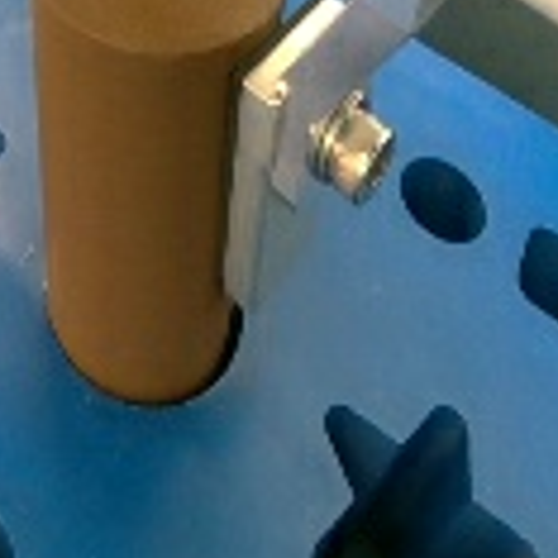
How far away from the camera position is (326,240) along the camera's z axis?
184 millimetres

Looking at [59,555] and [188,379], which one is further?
[188,379]

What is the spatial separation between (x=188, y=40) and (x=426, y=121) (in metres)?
0.12

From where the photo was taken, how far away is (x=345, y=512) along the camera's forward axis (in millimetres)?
152

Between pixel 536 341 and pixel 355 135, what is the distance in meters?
0.09

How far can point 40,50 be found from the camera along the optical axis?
4.28 inches

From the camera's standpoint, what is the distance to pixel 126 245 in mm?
122

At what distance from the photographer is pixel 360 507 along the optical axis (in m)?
0.18

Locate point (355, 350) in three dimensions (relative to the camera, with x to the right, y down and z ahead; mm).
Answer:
(16, 12, 170)

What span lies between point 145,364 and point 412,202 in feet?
0.33

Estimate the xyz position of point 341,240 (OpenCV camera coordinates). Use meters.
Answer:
(0.014, -0.007, 0.186)

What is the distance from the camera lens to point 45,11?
10.3 centimetres

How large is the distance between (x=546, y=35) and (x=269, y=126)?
20.6 centimetres

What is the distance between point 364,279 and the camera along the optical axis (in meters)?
0.18

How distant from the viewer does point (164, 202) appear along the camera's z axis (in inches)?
4.57

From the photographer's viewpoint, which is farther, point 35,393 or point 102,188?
point 35,393

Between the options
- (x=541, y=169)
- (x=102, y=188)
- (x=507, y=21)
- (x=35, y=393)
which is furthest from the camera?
(x=507, y=21)

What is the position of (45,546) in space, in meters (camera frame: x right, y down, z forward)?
(-0.042, 0.036, 0.129)

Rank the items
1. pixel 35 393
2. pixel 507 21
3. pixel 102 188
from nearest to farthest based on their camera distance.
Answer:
pixel 102 188, pixel 35 393, pixel 507 21

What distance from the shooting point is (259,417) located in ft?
0.51

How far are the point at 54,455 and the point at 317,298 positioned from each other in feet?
0.22
